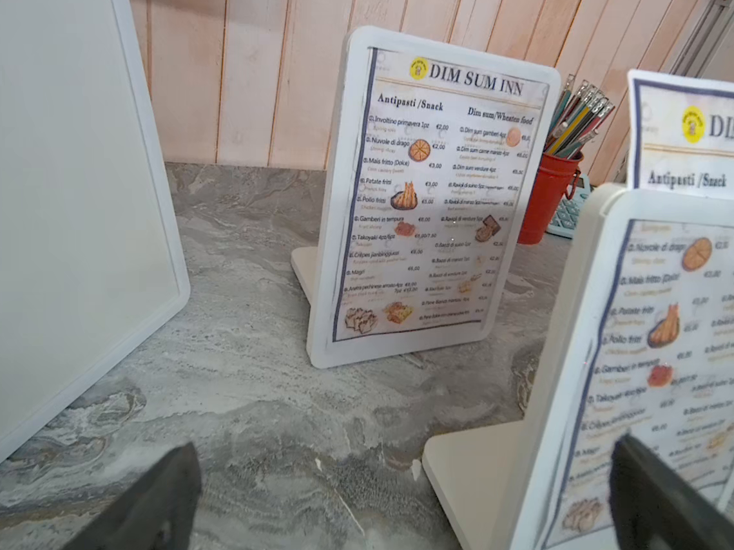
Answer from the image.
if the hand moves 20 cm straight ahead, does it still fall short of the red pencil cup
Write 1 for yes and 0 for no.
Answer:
1
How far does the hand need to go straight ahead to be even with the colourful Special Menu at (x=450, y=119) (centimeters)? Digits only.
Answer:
20
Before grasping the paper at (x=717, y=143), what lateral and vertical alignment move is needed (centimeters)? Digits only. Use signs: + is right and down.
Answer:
11, -4
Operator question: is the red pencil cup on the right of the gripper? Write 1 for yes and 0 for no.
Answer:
1
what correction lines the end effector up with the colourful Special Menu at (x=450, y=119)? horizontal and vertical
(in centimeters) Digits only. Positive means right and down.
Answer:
3, -1
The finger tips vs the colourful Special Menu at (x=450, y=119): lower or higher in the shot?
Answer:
lower
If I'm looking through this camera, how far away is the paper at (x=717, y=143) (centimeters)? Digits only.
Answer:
15
